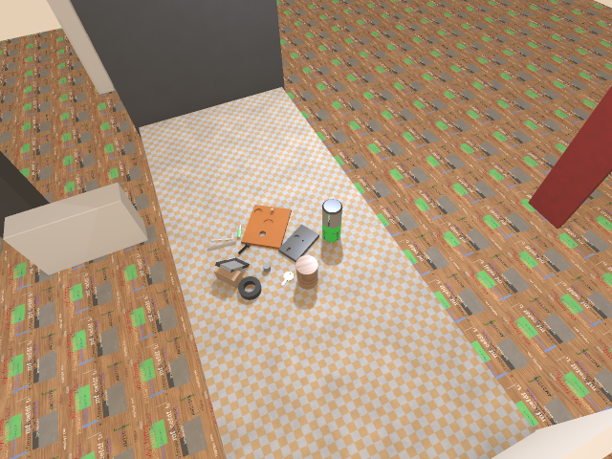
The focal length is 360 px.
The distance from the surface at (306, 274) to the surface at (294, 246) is 147 mm.
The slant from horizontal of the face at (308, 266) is 0 degrees.
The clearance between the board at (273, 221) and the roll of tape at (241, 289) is 107 mm.
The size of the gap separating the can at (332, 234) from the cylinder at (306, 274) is 104 mm.
